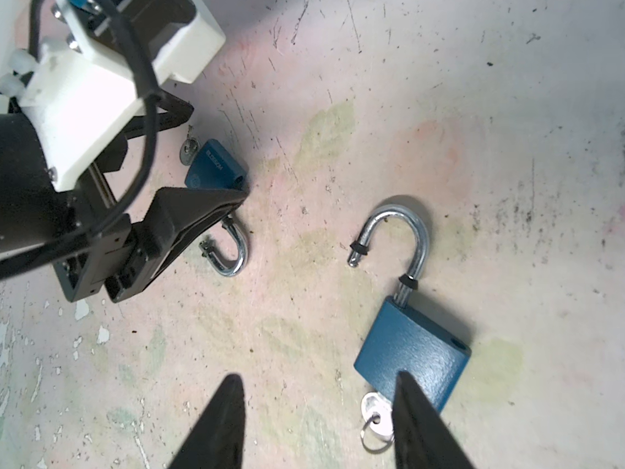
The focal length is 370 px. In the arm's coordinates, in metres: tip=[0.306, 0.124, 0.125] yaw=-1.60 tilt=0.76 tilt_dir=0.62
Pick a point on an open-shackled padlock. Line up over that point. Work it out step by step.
Open-shackled padlock: at (412, 360)
Where the gripper would land: (413, 312)
Gap right in the image ~ 0.000 m
Gap up in the image ~ -0.021 m
Image right, in the arm's axes = (cos(yaw), sin(yaw)) = (cos(-1.60), sin(-1.60)) = (-0.029, -1.000)
Image up, in the arm's axes = (-sin(yaw), cos(yaw)) = (1.000, -0.029)
Move = gap right * image right + gap up * image up = 0.000 * (-0.029, -1.000) + (-0.021) * (1.000, -0.029) = (-0.021, 0.001) m
Target = tip + move = (0.306, 0.124) + (-0.021, 0.001) = (0.285, 0.125) m
Length of the move = sqrt((-0.021)**2 + 0.001**2) = 0.021 m
Lined up to begin with (within 0.02 m)? 0.021 >= 0.02, so no
